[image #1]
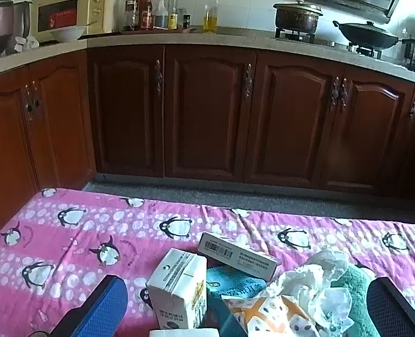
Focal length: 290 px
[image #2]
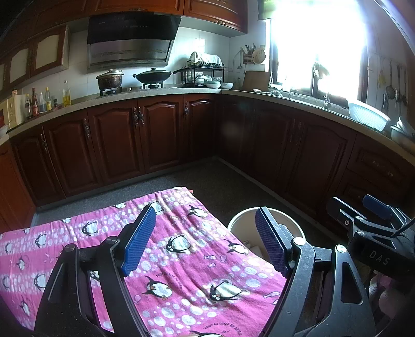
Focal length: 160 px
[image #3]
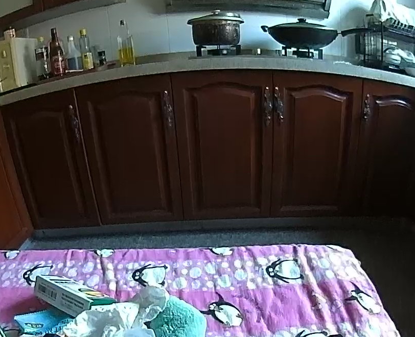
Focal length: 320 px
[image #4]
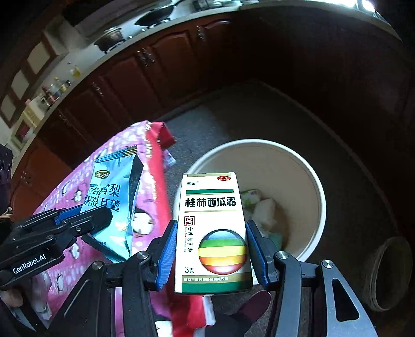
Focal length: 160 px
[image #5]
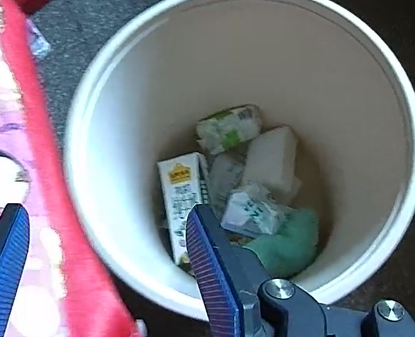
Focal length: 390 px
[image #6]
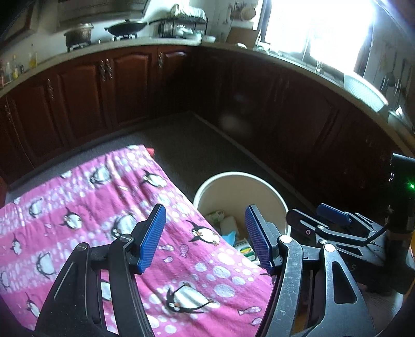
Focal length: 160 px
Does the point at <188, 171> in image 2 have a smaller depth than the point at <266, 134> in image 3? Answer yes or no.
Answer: No
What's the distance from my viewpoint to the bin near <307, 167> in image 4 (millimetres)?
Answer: Roughly 258 mm
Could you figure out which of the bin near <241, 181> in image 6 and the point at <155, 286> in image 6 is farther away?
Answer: The bin near <241, 181> in image 6
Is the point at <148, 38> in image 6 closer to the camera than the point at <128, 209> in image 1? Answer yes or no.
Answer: No
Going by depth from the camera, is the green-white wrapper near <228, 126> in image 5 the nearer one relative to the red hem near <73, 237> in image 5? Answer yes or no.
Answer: No
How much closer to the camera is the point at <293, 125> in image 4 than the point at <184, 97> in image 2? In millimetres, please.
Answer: 383 mm
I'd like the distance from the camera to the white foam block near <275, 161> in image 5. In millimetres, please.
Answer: Roughly 479 mm
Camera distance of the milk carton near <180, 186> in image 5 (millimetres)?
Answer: Roughly 445 mm
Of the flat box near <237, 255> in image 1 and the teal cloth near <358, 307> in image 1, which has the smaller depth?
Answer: The teal cloth
